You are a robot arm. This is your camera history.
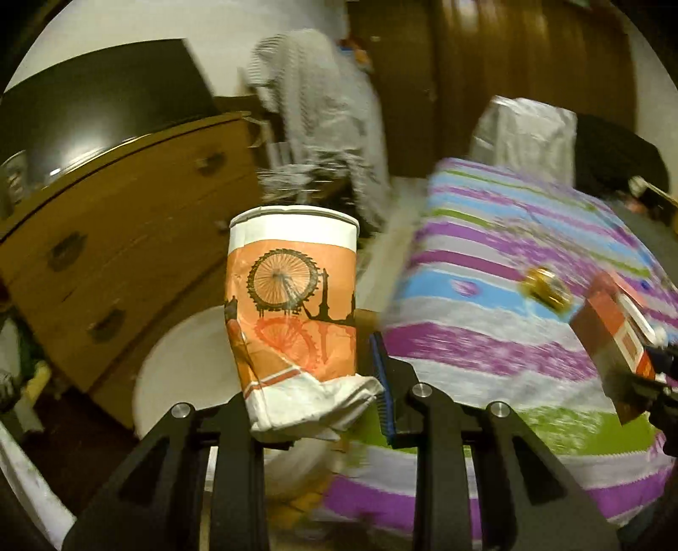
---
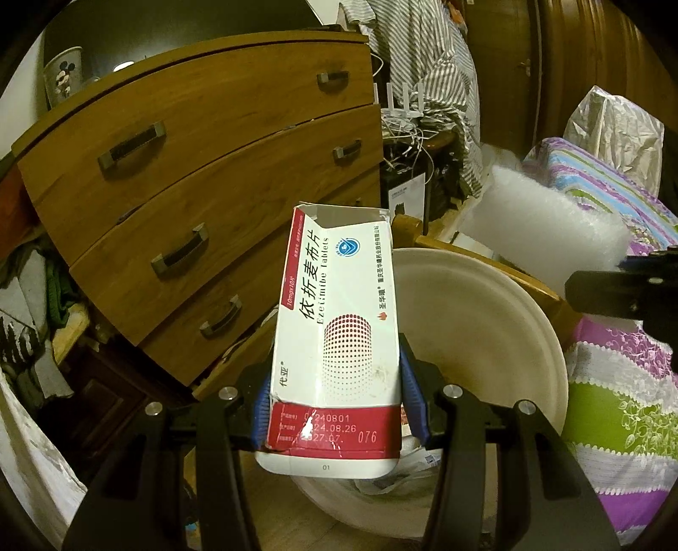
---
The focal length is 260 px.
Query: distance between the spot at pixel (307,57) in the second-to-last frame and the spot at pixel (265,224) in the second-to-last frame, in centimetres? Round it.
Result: 145
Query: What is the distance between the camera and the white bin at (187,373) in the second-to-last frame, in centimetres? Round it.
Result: 32
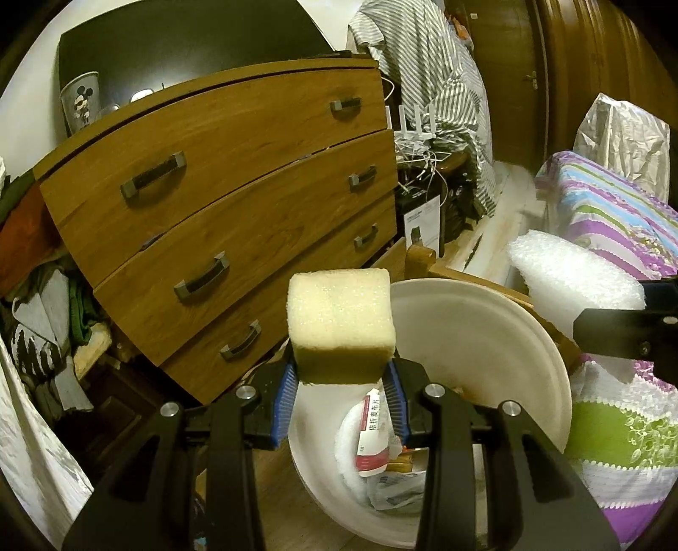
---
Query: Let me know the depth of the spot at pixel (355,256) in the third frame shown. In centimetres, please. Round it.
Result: 73
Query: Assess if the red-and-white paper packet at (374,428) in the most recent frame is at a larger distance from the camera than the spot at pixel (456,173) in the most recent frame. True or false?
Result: False
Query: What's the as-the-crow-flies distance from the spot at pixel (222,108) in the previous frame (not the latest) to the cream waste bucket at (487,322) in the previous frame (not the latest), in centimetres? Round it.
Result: 47
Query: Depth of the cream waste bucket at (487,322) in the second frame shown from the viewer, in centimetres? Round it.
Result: 24
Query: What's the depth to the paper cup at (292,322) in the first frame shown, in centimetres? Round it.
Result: 7
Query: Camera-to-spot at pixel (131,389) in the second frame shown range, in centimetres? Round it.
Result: 38
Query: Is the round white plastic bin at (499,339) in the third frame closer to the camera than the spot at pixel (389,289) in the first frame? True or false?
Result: True
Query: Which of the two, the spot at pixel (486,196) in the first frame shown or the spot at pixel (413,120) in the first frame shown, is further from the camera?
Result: spot at pixel (413,120) in the first frame shown
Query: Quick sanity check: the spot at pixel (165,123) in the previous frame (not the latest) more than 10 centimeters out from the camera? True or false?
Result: True
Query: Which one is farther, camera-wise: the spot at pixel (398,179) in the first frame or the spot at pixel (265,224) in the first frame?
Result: spot at pixel (398,179) in the first frame
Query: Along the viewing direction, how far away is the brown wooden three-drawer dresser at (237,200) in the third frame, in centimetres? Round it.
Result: 40
